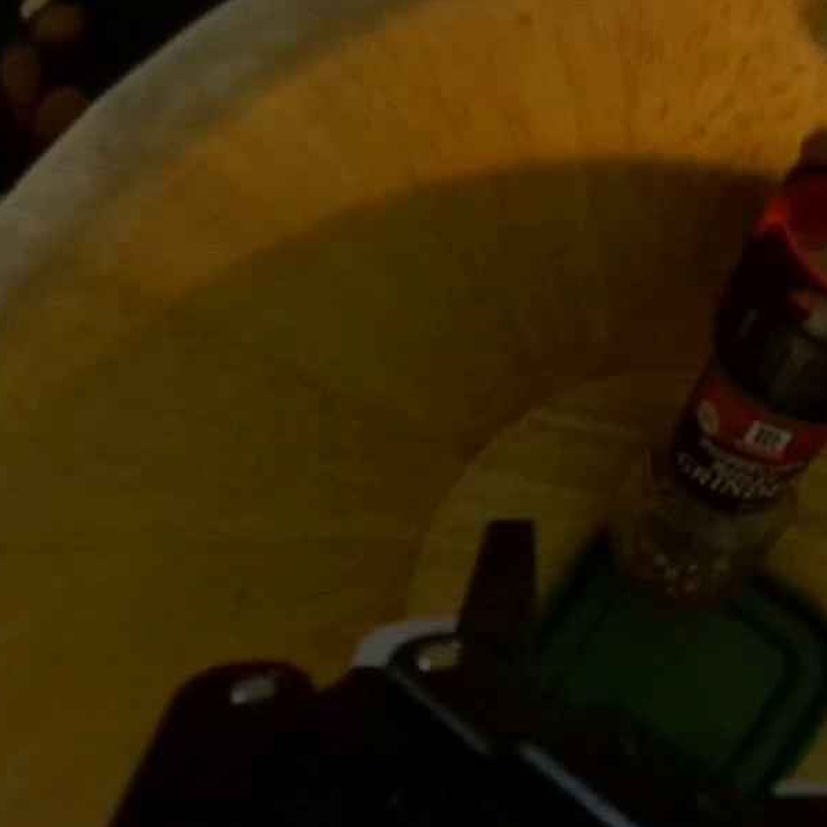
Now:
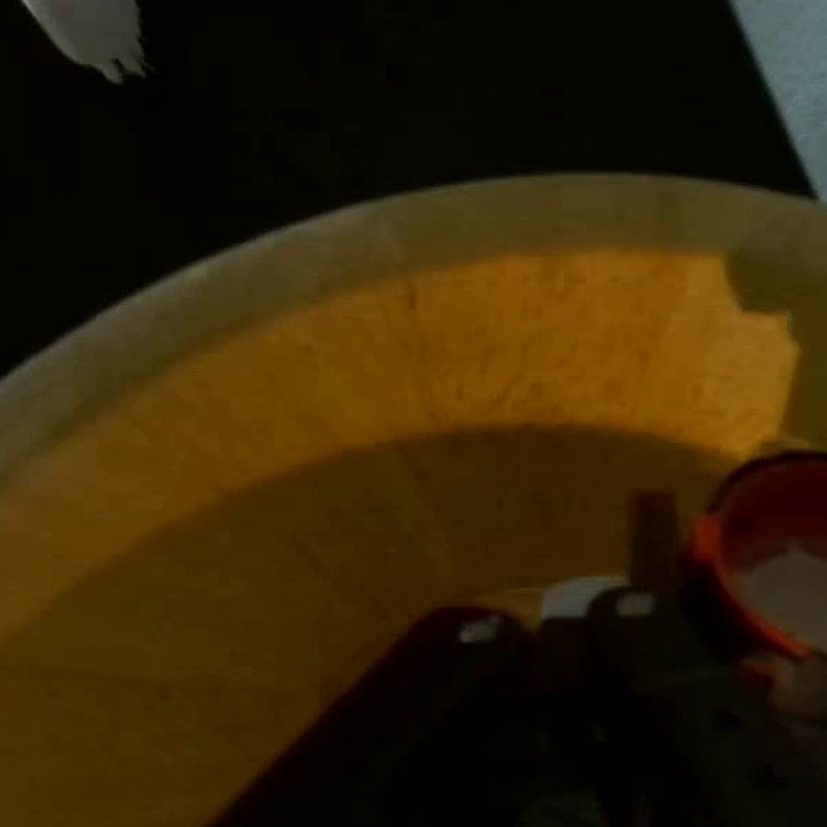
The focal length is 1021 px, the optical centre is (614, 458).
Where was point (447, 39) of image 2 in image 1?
out of view
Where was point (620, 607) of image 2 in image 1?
on the gripper
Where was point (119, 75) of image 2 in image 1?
out of view
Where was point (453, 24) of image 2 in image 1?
out of view
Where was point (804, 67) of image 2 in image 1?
out of view
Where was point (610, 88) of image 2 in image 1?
out of view
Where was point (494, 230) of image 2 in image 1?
out of view
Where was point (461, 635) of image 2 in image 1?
on the gripper
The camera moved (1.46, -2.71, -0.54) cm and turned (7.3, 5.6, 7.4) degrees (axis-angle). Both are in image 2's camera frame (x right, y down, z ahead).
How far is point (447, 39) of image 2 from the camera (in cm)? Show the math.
Match in image 1: out of view, so can't triangulate
Depth ≈ 32.5 cm
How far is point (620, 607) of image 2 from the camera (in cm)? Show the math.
Match in image 1: it moves with the camera, so can't triangulate
Depth ≈ 12.7 cm
